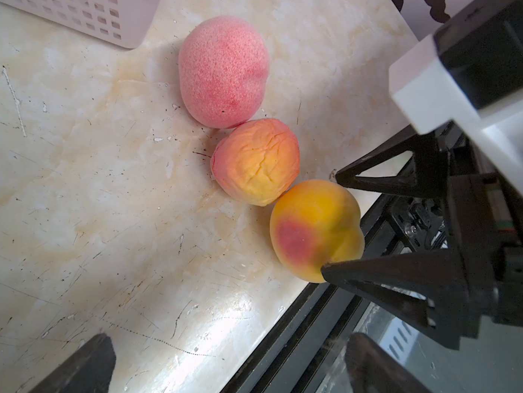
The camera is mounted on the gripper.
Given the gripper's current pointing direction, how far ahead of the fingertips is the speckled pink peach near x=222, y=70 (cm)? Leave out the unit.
14.9
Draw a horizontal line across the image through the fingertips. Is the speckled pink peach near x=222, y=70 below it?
no
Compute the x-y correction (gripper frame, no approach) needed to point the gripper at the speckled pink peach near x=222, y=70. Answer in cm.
left by 0.3, then up by 8.8
